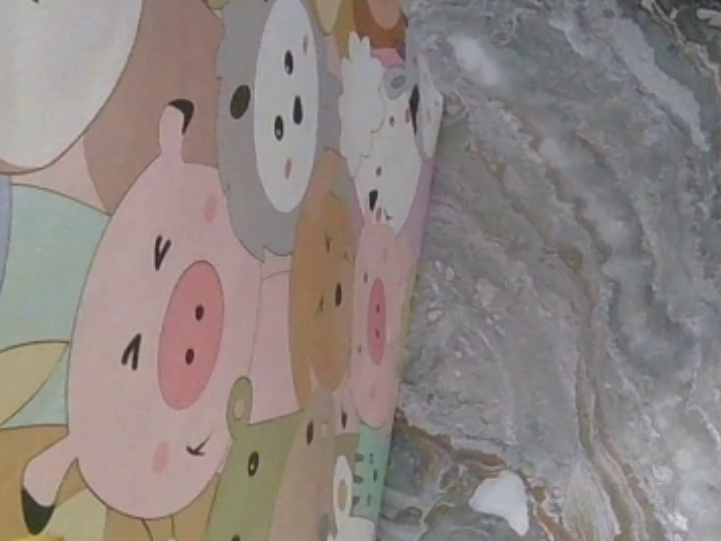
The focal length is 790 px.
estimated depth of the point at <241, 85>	16.9 centimeters
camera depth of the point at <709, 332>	26.7 centimeters
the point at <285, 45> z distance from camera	18.7 centimeters
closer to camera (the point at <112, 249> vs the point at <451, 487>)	the point at <112, 249>
